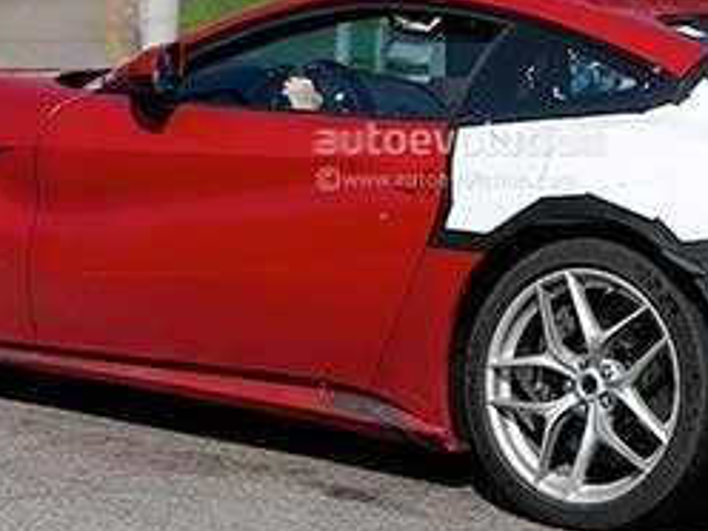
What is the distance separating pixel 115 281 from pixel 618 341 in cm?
159

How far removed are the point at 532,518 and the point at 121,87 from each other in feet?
6.21

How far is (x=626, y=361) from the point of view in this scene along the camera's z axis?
7416 mm

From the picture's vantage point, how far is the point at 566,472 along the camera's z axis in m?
7.51

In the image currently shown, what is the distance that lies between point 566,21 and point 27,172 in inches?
66.1

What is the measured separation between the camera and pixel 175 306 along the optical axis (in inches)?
322

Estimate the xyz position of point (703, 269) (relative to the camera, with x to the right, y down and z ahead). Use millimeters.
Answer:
(845, 11, 7183)

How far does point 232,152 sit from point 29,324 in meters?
0.84

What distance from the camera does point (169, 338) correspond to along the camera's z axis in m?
8.20

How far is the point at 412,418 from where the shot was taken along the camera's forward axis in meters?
7.80

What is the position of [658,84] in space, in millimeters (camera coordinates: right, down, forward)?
(771, -459, 7528)

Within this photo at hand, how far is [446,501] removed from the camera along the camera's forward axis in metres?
7.83

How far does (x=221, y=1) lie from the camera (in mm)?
26616

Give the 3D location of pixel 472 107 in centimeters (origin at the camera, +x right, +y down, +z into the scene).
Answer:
(31, -42, 781)

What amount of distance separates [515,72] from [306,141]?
602mm

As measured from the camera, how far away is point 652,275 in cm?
730

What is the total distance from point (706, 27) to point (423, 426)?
1320 millimetres

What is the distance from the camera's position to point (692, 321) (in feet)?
23.7
